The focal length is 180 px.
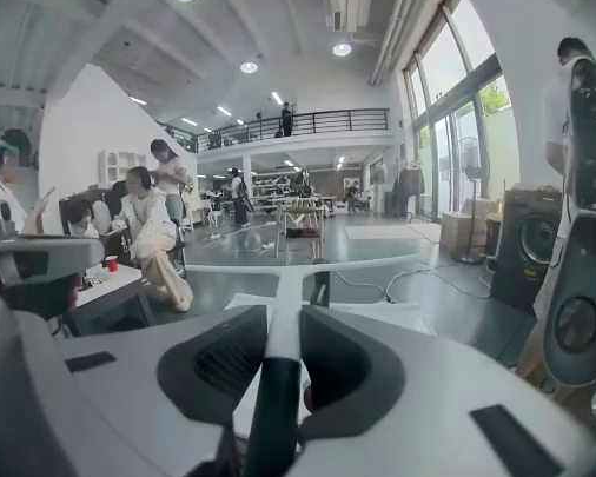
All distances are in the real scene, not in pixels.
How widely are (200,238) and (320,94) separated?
5.395m

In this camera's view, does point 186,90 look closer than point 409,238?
No

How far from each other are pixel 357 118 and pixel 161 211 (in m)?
5.631

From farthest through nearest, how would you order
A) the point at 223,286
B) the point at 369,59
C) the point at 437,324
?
1. the point at 369,59
2. the point at 223,286
3. the point at 437,324

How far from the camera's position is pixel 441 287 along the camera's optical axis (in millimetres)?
1356

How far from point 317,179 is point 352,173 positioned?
1.246 metres

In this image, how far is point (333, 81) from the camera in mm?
4359

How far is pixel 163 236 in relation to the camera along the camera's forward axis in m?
1.210

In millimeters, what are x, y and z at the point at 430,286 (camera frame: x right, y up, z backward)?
(1173, -449, -1398)

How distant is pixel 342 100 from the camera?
14.866 ft

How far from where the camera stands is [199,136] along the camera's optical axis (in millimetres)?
5696

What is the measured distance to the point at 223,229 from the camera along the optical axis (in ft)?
13.622

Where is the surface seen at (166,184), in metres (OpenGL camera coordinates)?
(-1.361, 0.538, -1.544)

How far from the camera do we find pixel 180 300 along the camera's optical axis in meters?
1.186

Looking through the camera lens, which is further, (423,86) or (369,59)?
(369,59)

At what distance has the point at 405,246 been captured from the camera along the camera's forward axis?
2.366 m

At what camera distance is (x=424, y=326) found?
1.403ft

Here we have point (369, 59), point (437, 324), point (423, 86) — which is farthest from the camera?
point (369, 59)

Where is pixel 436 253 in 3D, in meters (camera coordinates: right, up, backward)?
(1.790, -0.232, -2.032)

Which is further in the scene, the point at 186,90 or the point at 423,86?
the point at 186,90

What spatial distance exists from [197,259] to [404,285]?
8.072ft

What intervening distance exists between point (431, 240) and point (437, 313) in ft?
6.106

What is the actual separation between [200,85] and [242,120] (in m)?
1.975
